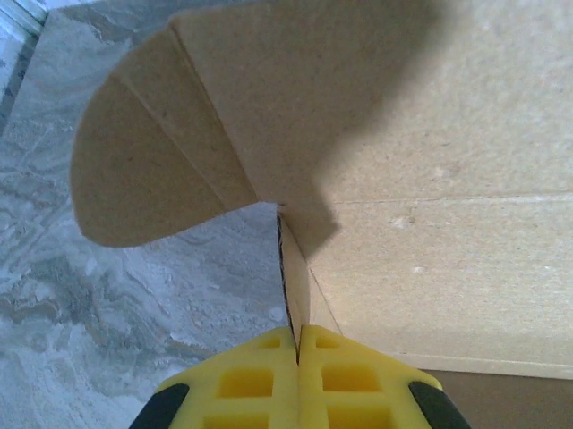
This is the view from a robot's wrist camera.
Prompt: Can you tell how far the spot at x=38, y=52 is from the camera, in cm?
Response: 42.9cm

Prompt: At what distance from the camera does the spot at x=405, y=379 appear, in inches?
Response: 2.5in

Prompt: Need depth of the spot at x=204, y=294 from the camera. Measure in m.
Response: 0.268m

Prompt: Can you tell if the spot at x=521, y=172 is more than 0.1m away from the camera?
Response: no

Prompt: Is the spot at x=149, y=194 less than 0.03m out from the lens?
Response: no

